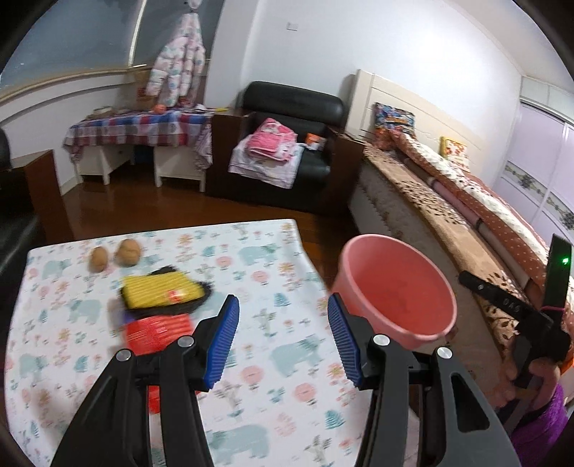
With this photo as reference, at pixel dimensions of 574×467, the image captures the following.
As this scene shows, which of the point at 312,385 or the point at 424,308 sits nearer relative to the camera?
the point at 312,385

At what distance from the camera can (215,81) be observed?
138.6 cm

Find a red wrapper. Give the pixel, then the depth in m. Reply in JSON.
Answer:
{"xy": [158, 332], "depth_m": 0.147}

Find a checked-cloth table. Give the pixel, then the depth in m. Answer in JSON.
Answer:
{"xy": [140, 129], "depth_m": 1.044}

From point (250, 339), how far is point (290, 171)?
1095mm

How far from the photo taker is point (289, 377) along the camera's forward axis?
0.670 feet

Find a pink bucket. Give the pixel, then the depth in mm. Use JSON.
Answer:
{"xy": [398, 291], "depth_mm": 422}

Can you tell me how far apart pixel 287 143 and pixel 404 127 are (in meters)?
1.033

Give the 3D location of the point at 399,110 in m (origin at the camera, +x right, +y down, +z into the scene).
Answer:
(0.942, -1.098, 1.410)

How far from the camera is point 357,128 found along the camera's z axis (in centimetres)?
158.4

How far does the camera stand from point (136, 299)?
0.548 ft

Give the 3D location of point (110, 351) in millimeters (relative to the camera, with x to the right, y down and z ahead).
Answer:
(-194, 119, 166)

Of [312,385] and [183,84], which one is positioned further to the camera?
[183,84]

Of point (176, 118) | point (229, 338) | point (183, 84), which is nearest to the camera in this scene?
point (229, 338)

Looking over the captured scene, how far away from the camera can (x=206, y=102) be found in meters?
1.489

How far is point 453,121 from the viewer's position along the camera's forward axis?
1.447 metres

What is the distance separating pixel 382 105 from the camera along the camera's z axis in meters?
1.410

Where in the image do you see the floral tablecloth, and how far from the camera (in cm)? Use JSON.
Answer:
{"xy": [272, 258], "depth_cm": 34.0}

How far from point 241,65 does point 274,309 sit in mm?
1863

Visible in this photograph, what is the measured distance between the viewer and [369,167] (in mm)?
1157

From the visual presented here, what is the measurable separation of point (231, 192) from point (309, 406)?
131.8cm

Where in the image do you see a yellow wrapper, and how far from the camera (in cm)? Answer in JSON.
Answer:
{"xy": [161, 294], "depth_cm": 18.6}
